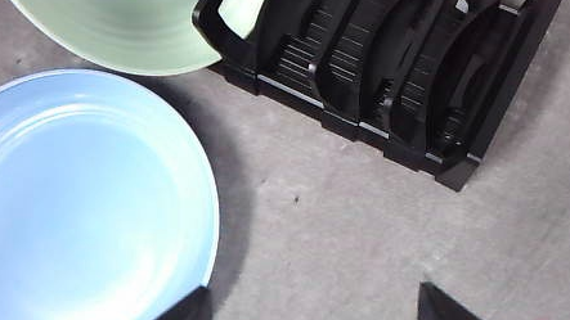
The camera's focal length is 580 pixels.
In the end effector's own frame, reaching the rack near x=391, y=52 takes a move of 0.048 meters right, 0.009 meters up and 0.247 meters forward.
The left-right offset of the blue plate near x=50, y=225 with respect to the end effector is 0.164 meters left.
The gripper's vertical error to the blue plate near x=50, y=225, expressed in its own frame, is 0.096 meters down.
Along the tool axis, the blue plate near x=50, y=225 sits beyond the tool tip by 0.224 meters.
